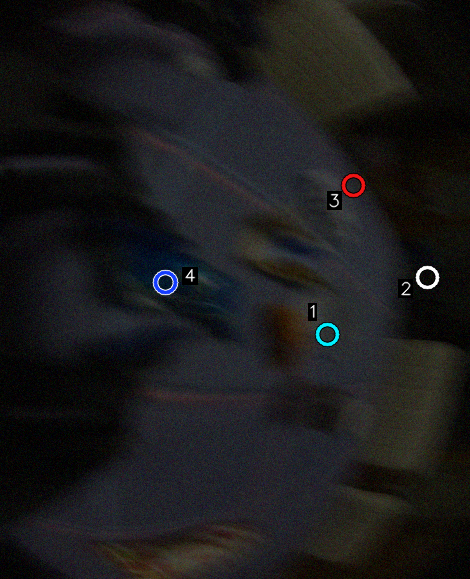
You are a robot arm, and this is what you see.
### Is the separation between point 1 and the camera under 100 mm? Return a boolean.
false

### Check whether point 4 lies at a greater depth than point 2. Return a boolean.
false

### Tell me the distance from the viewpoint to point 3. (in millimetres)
around 301 mm

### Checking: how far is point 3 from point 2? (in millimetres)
around 4483 mm

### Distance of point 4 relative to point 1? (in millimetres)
around 192 mm

